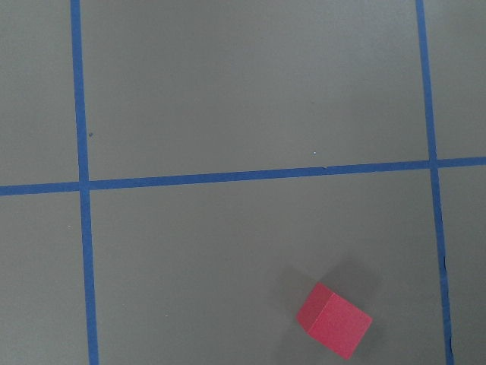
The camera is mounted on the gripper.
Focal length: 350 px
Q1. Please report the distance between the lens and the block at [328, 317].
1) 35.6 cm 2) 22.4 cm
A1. 1) 35.6 cm

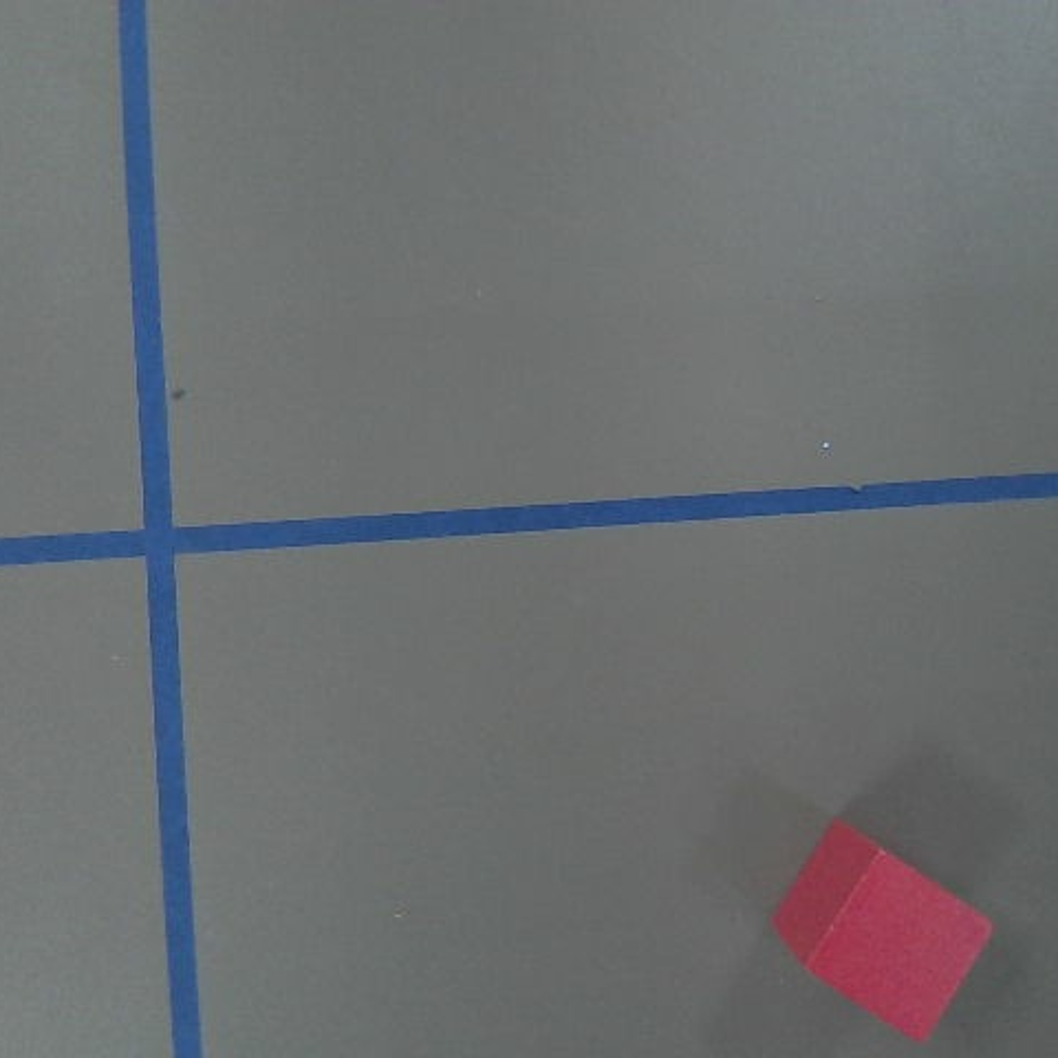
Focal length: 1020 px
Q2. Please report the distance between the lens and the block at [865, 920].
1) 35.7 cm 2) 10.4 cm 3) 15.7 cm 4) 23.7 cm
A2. 1) 35.7 cm

